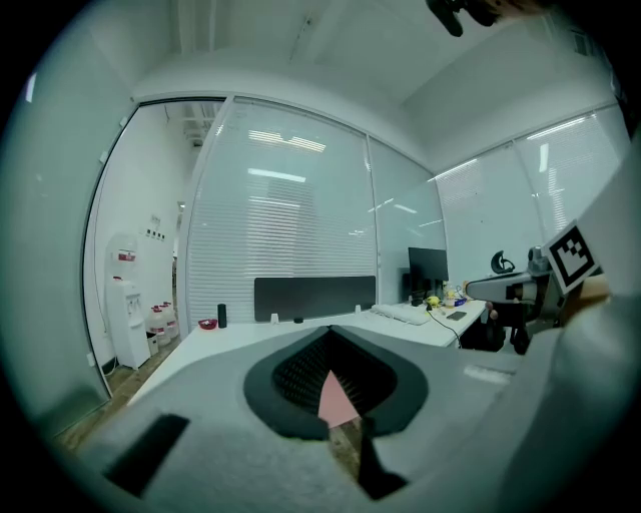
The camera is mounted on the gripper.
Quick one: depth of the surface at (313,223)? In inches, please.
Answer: It's 37.0 in away.
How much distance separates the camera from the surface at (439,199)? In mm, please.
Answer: Estimated at 1703 mm.
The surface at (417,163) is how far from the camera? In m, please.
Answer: 1.575 m.
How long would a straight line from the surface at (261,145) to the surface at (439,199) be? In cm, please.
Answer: I'd say 213.7 cm.
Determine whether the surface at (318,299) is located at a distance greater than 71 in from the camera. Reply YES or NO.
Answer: NO.
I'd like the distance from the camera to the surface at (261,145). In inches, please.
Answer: Roughly 33.2 in.
